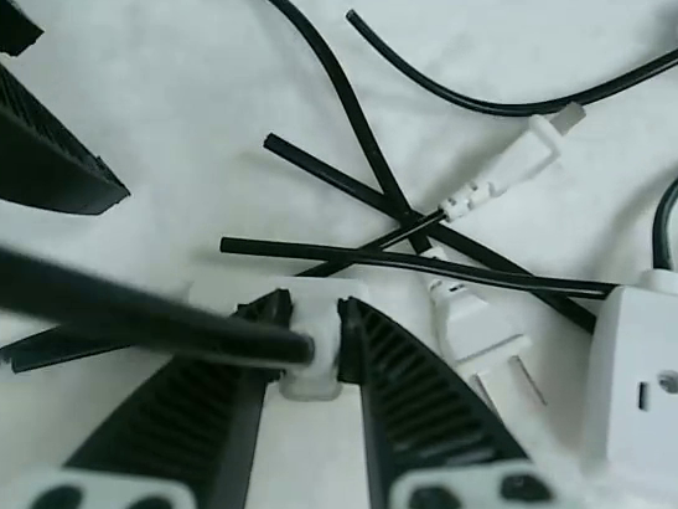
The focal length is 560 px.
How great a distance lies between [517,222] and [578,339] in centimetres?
3.9

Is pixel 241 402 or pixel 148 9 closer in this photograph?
pixel 241 402

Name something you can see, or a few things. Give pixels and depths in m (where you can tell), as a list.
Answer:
- socket (660,395)
- white plug (312,376): 0.124 m
- crossed cords (350,102)

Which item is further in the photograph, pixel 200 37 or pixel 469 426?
pixel 200 37

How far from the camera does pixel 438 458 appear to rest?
0.086m

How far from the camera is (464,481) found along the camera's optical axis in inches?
3.16

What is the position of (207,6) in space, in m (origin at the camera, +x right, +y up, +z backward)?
(-0.048, 0.090, -0.202)

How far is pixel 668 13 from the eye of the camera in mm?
208

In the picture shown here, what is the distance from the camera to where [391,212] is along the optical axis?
0.174 meters

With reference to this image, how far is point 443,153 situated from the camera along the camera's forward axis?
0.600 feet

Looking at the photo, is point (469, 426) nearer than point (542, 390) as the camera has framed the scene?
Yes

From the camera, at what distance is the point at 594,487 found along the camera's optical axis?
15.1 cm

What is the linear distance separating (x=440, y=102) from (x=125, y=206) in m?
0.109

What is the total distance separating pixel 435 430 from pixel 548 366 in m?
0.083

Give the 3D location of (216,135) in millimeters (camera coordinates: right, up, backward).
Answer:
(-40, 39, -184)

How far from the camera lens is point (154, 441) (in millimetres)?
88

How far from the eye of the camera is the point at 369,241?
0.172 metres

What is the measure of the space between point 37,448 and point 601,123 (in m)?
0.201
